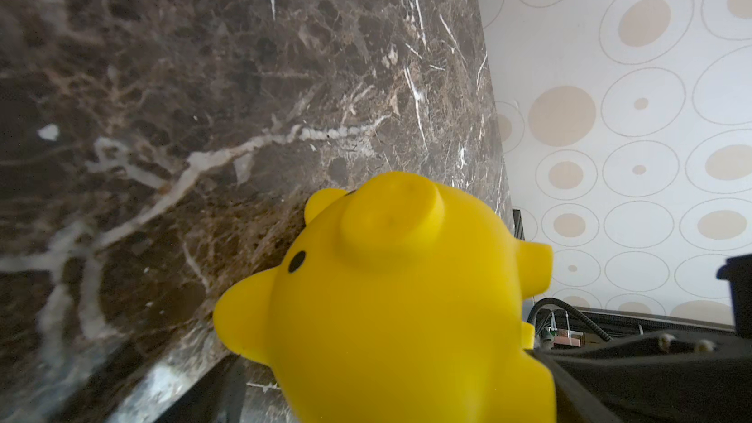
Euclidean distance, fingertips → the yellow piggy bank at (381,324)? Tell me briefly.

From the end effector fingertips to the yellow piggy bank at (381,324) it is 27 mm.

